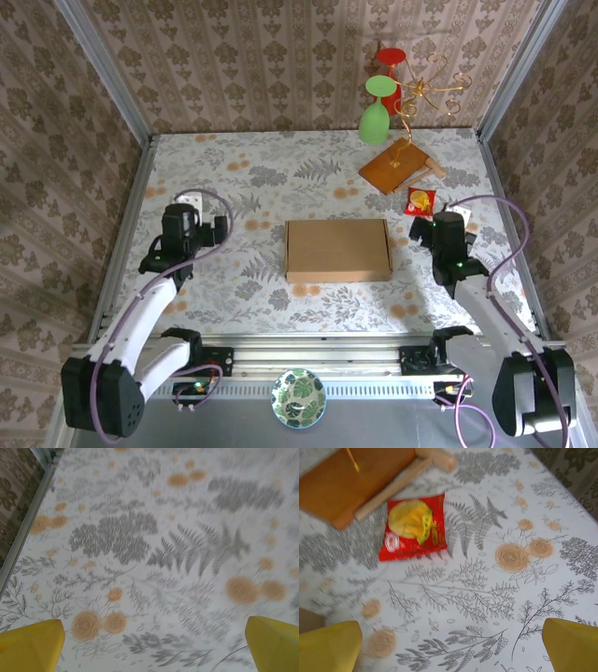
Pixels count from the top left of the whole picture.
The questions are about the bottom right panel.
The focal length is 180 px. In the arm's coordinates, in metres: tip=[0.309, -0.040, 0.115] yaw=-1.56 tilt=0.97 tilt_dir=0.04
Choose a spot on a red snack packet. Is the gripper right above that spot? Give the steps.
Red snack packet: pixel (416, 527)
Where the gripper would land: (455, 647)
Gap right in the picture: about -0.045 m
Gap up in the picture: about 0.139 m
Picture right, in the arm's axes = (cos(yaw), sin(yaw)) = (cos(-1.56), sin(-1.56)) = (0.011, -1.000)
Picture up, in the arm's axes = (-sin(yaw), cos(yaw)) = (1.000, 0.011)
Move = gap right * picture right + gap up * picture up = -0.045 * (0.011, -1.000) + 0.139 * (1.000, 0.011) = (0.139, 0.047) m
New position = tip + move = (0.309, -0.040) + (0.139, 0.047) = (0.448, 0.007) m
Length of the move = sqrt(0.139^2 + 0.047^2) = 0.147 m
Lined up (within 0.02 m)? 0.147 >= 0.02, so no
